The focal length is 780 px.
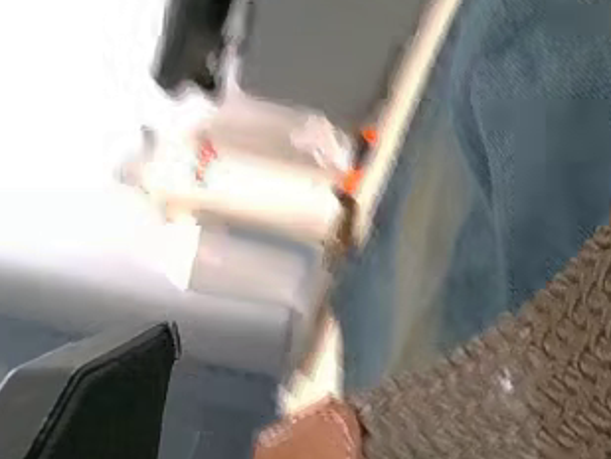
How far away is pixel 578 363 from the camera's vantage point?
0.318 ft

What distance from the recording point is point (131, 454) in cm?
8.3

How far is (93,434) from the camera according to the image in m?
0.08

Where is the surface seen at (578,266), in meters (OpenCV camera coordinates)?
(0.037, 0.005, 0.100)

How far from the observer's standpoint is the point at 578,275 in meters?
0.10

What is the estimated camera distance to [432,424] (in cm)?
12.6

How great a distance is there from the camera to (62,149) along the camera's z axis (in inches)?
37.03

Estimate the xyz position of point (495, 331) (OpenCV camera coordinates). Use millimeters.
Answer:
(31, 16, 121)

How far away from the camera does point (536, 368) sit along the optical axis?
0.11 metres

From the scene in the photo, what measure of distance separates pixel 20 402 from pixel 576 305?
67 mm

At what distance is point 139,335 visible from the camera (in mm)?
92

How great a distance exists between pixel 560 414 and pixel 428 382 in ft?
0.11

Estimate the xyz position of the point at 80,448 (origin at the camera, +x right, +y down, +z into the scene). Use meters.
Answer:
(-0.021, 0.020, 0.073)

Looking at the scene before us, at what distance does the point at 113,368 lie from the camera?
0.266 ft
